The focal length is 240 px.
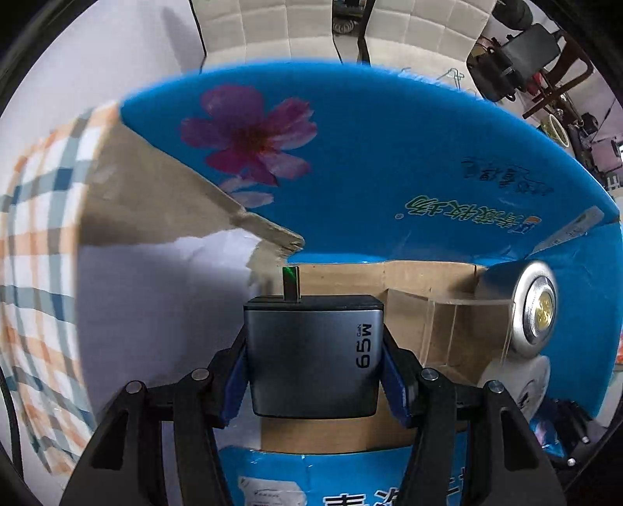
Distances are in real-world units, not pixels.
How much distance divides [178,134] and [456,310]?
209 mm

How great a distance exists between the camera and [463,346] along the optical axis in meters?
0.161

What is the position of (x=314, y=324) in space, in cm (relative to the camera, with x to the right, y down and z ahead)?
(0.1, 2.8, 9.0)

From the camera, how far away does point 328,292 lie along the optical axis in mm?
161

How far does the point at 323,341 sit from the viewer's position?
0.293 ft

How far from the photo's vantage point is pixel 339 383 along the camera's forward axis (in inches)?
3.44

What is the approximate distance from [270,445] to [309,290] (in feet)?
0.434

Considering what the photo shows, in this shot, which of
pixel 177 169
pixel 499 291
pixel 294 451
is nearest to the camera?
pixel 177 169

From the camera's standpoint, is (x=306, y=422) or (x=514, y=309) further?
(x=306, y=422)

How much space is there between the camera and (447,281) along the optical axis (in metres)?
0.165

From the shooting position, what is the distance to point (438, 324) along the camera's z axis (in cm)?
16.4

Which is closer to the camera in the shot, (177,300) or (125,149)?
(125,149)

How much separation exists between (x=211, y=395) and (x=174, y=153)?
9.4 cm

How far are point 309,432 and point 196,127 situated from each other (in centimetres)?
20.5

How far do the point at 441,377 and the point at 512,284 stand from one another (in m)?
0.096

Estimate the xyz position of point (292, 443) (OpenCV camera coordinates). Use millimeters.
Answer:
(-15, 149, 144)

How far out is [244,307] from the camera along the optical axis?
0.306 feet

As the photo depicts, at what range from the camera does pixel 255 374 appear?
89 mm

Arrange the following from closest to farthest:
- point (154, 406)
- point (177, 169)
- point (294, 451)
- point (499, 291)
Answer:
point (154, 406) < point (177, 169) < point (499, 291) < point (294, 451)

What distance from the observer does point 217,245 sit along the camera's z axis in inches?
4.82

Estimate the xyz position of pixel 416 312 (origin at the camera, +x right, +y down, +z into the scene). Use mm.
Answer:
(79, 44, 164)
